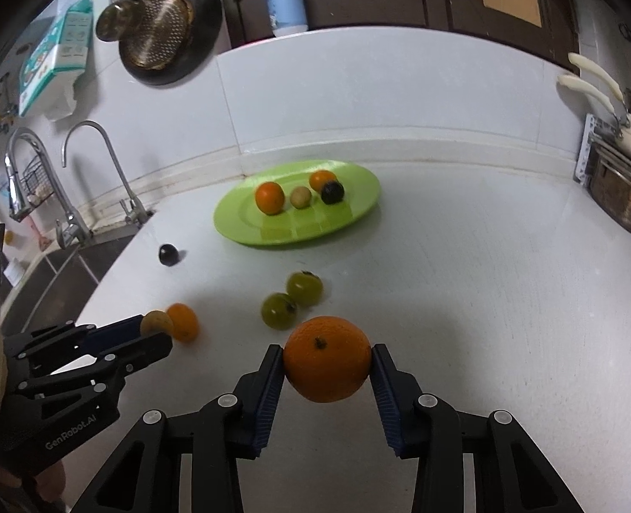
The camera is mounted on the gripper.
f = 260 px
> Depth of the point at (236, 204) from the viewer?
About 0.352 m.
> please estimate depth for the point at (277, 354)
About 0.107 m.
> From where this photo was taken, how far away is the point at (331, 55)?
About 0.328 m.
